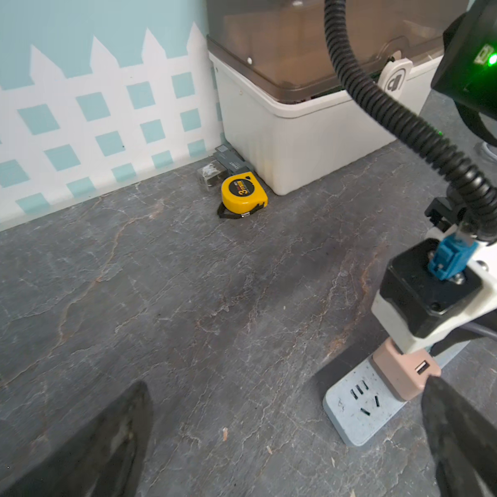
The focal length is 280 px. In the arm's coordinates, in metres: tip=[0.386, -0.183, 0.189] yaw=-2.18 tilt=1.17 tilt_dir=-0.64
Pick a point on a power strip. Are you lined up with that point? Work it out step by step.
Power strip: pixel (361, 404)
Going straight down, the gripper lands at: (270, 451)
Offset right in the image ≈ 0.074 m
Offset up in the image ≈ 0.028 m
Image right, in the arm's axes = (cos(yaw), sin(yaw)) = (cos(-2.18), sin(-2.18)) = (-0.572, -0.820)
Image up, in the arm's axes = (-sin(yaw), cos(yaw)) = (0.820, -0.572)
Move = offset right × image right + offset up × image up = 0.074 × (-0.572, -0.820) + 0.028 × (0.820, -0.572) = (-0.019, -0.077) m
Goal = tip + move = (0.386, -0.183) + (-0.019, -0.077) = (0.367, -0.260) m
Distance to move = √((-0.019)² + (-0.077)²) = 0.079 m
Lined up (within 0.02 m)? 0.079 ≥ 0.02, so no
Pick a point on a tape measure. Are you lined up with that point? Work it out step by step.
Tape measure: pixel (245, 199)
Going straight down, the gripper lands at: (270, 451)
Offset right in the image ≈ -0.042 m
Offset up in the image ≈ 0.250 m
Image right, in the arm's axes = (cos(yaw), sin(yaw)) = (cos(-2.18), sin(-2.18)) = (-0.572, -0.820)
Image up, in the arm's axes = (-sin(yaw), cos(yaw)) = (0.820, -0.572)
Move = offset right × image right + offset up × image up = -0.042 × (-0.572, -0.820) + 0.250 × (0.820, -0.572) = (0.229, -0.109) m
Goal = tip + move = (0.386, -0.183) + (0.229, -0.109) = (0.615, -0.292) m
Distance to move = √(0.229² + (-0.109)²) = 0.254 m
Lined up (within 0.02 m)? 0.254 ≥ 0.02, so no
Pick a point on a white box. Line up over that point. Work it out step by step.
White box: pixel (300, 140)
Going straight down, the gripper lands at: (270, 451)
Offset right in the image ≈ 0.025 m
Offset up in the image ≈ 0.279 m
Image right, in the arm's axes = (cos(yaw), sin(yaw)) = (cos(-2.18), sin(-2.18)) = (-0.572, -0.820)
Image up, in the arm's axes = (-sin(yaw), cos(yaw)) = (0.820, -0.572)
Move = offset right × image right + offset up × image up = 0.025 × (-0.572, -0.820) + 0.279 × (0.820, -0.572) = (0.214, -0.180) m
Goal = tip + move = (0.386, -0.183) + (0.214, -0.180) = (0.600, -0.363) m
Distance to move = √(0.214² + (-0.180)²) = 0.280 m
Lined up already (within 0.02 m)? 0.280 ≥ 0.02, so no
